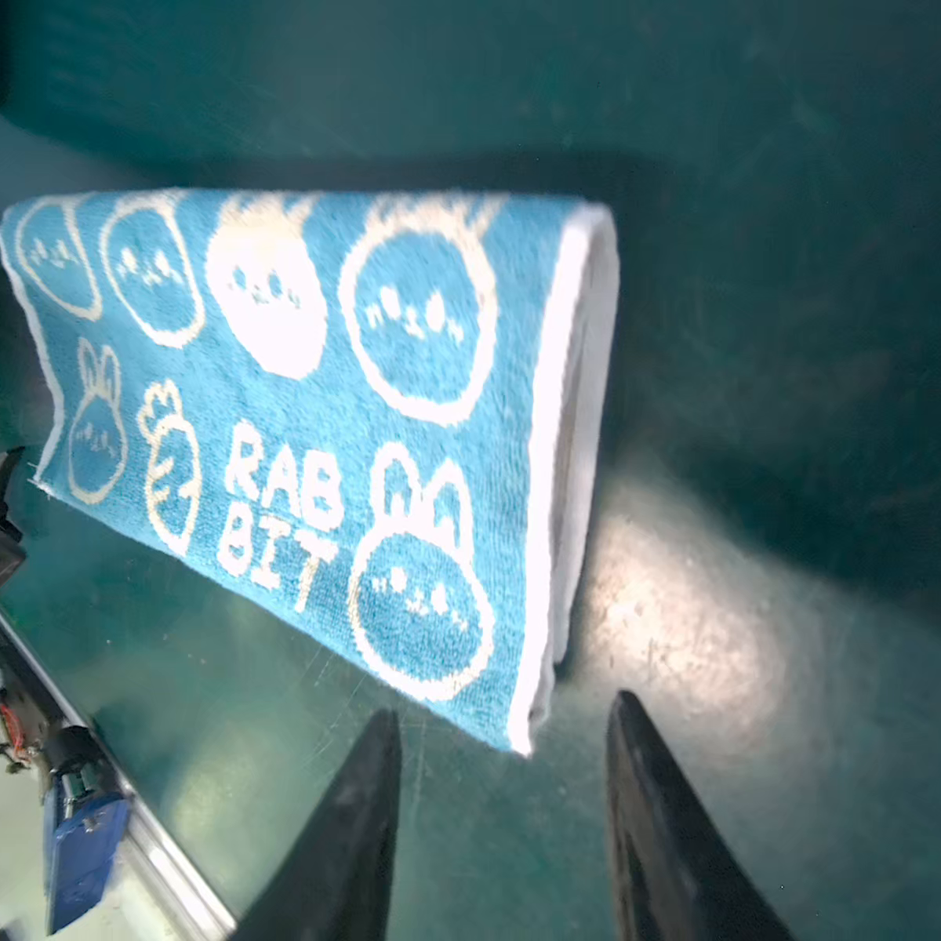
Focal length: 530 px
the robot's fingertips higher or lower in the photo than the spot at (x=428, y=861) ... higher
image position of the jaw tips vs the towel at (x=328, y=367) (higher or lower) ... lower
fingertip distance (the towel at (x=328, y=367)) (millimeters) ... 96
